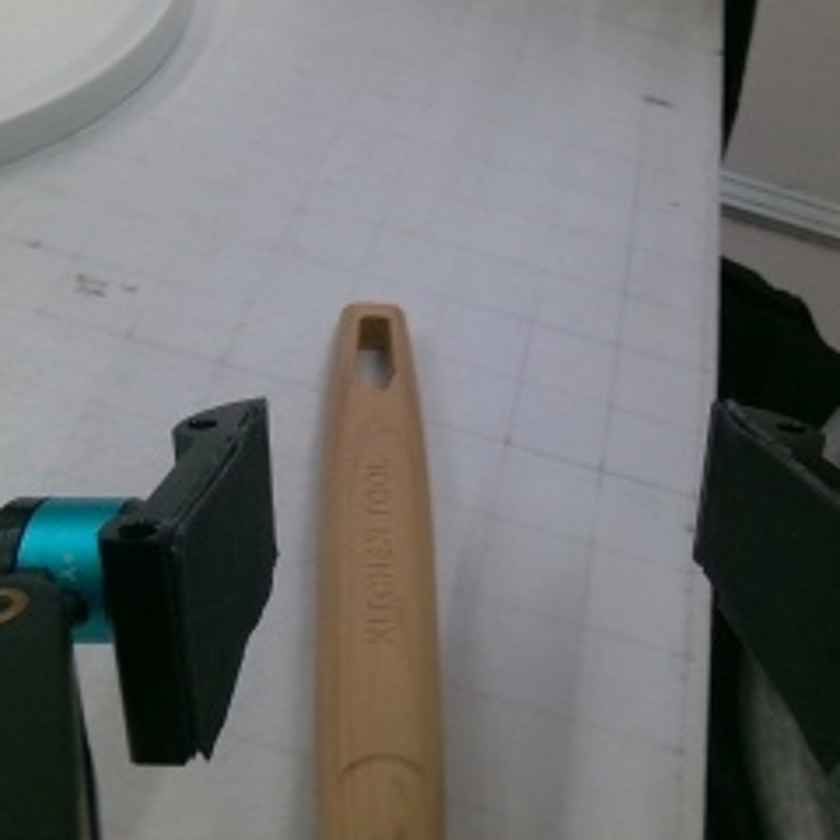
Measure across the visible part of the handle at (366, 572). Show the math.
Physical size ≈ 2.2 cm
Edges: (320, 572), (432, 572)
Apparent size = 432 - 320 = 112 px
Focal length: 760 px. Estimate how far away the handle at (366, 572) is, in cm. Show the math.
Depth = focal length × physical size / apparent size = 760 × 2.2 / 112 = 14.9 cm
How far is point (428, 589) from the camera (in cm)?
14.7
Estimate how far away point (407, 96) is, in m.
0.253
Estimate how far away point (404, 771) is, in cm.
12.6
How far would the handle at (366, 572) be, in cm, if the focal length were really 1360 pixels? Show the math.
Depth = focal length × physical size / apparent size = 1360 × 2.2 / 112 = 26.7 cm
